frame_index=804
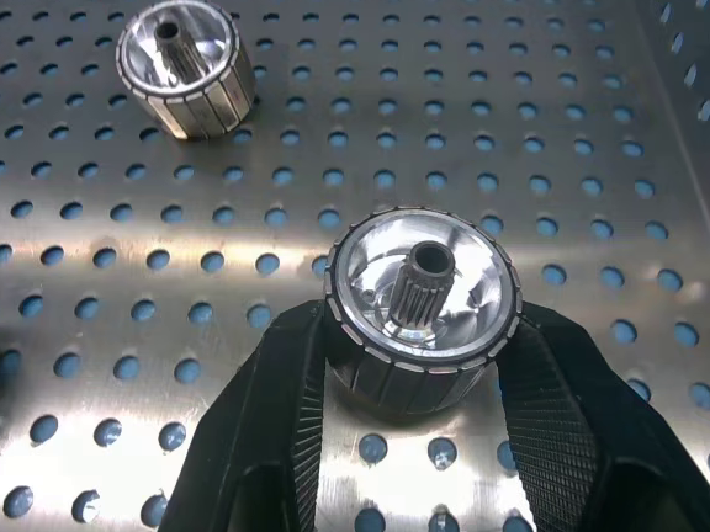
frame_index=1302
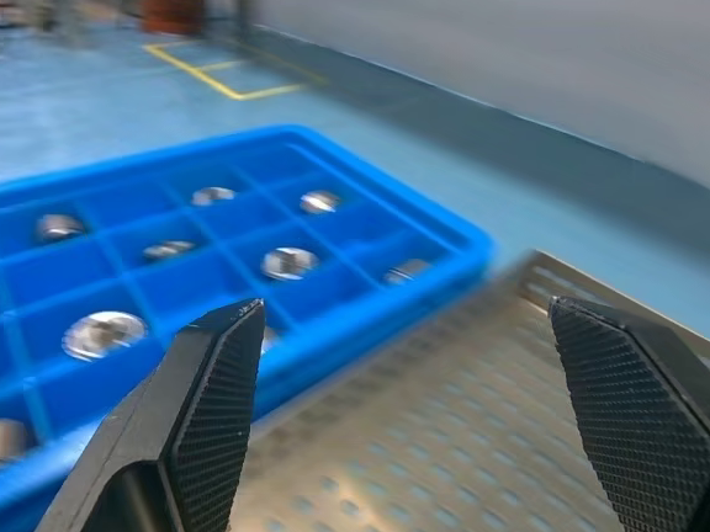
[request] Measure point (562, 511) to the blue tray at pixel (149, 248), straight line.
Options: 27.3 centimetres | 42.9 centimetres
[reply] 27.3 centimetres
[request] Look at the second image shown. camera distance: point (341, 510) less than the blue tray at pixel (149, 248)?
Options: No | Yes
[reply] Yes
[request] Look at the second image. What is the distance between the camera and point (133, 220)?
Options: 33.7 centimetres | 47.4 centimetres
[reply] 33.7 centimetres
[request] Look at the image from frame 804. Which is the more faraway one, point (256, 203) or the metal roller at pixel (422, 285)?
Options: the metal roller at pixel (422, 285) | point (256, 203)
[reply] point (256, 203)
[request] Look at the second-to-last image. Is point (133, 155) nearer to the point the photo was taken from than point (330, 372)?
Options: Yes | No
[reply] No
